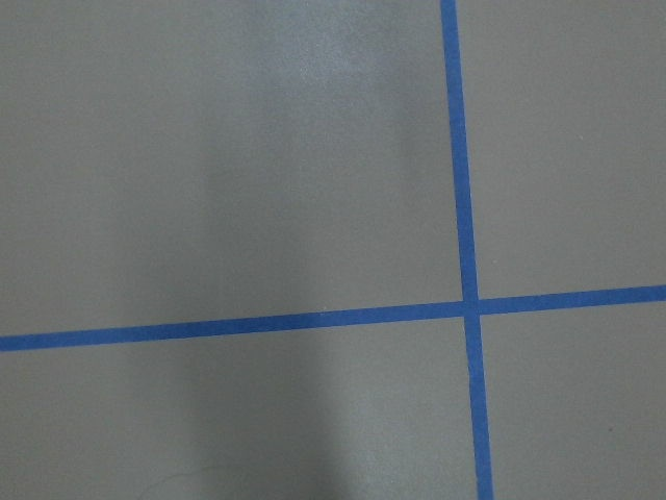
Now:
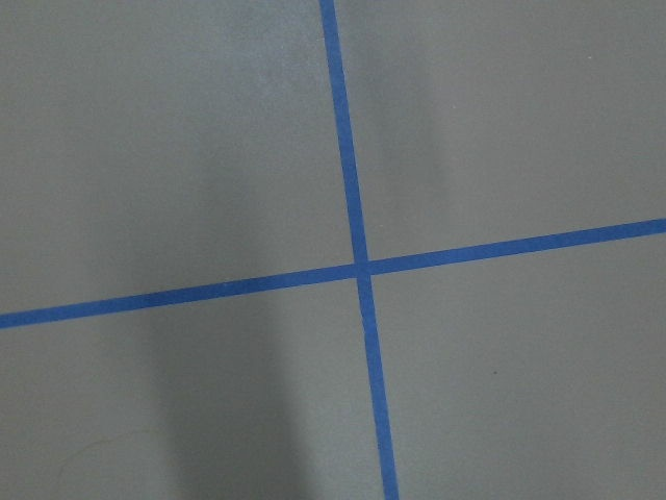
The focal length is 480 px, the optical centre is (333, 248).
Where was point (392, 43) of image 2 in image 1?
[516, 66]
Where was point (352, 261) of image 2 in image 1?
[460, 299]
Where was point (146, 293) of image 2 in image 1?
[238, 319]
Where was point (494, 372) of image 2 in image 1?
[610, 428]
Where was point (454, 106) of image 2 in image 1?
[580, 138]
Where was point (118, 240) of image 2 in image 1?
[211, 261]
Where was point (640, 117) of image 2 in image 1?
out of view
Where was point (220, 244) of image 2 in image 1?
[319, 272]
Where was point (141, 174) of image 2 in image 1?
[239, 193]
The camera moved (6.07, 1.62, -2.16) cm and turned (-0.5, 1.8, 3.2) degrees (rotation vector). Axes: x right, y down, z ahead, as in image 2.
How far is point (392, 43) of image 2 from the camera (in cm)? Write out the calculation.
Match in image 1: (516, 66)
Lens distortion: small
Corrected for the turn = (516, 66) rotated by (0.5, -1.8, -3.2) degrees = (489, 54)
Disparity in x = 489 − 392 = 97 px
Pixels from centre = 489 − 333 = 156 px
Depth = (focal length × move right − pixels from centre × move ahead) / disparity = (480 × 6.07 − 156 × (-2.16)) / 97 = (2913.6 − (-336.96)) / 97 = 3250.56 / 97 = 33.5 cm
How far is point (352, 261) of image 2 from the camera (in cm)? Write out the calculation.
Match in image 1: (460, 299)
Lens distortion: small
Corrected for the turn = (460, 299) rotated by (0.5, -1.8, -3.2) degrees = (446, 288)
Disparity in x = 446 − 352 = 94 px
Pixels from centre = 446 − 333 = 113 px
Depth = (focal length × move right − pixels from centre × move ahead) / disparity = (480 × 6.07 − 113 × (-2.16)) / 94 = (2913.6 − (-244.08)) / 94 = 3157.68 / 94 = 33.6 cm
